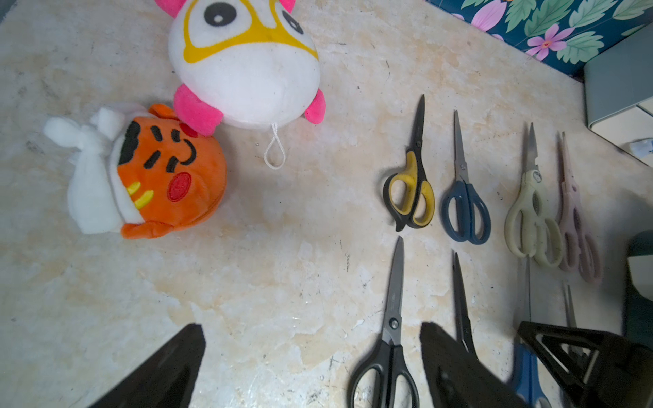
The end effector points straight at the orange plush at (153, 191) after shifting 0.11 m to the left and 0.03 m up.
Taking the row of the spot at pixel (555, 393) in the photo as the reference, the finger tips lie above it.
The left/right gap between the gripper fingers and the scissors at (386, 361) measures 0.07 m to the right.
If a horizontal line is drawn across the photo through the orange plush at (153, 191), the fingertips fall below it.
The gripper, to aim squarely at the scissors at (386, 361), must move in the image down.
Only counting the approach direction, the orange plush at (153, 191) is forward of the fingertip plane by 0.07 m.
